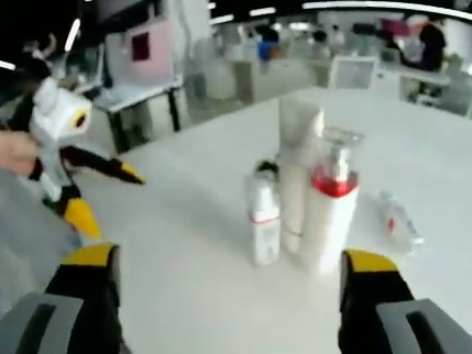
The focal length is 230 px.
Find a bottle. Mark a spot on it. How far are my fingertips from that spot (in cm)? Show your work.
Where the fingertips would meet: at (250, 238), depth: about 12.8 cm
Bottle: at (264, 206), depth: about 20.9 cm
Ahead = object depth - fingertip depth = 20.9 - 12.8 = 8.1 cm
Right of the fingertips: about 2.0 cm
Down from the fingertips: about 0.2 cm
Total distance = sqrt(ahead^2 + right^2 + down^2) = sqrt(8.1^2 + 2.0^2 + 0.2^2) = 8.3 cm
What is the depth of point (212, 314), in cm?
19.5
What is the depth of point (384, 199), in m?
0.297
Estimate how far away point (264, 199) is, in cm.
20.8
